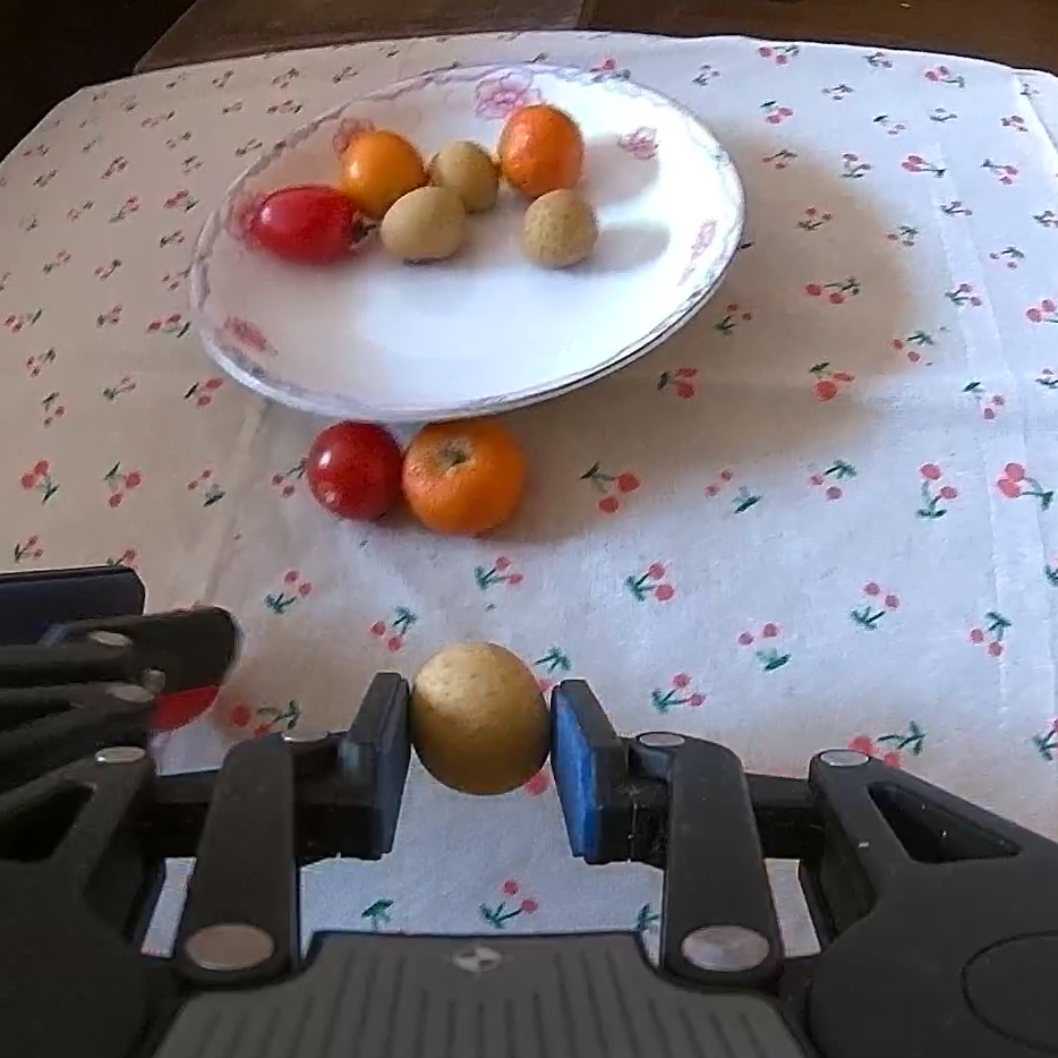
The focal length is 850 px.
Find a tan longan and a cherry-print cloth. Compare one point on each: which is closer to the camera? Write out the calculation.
Tan longan: at (480, 718), depth ~ 13.4 cm
Cherry-print cloth: at (922, 418), depth ~ 22.7 cm
Depths: 13.4 < 22.7
Answer: tan longan
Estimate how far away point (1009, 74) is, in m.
0.309
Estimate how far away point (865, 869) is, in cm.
6.5
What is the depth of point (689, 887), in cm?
6.6
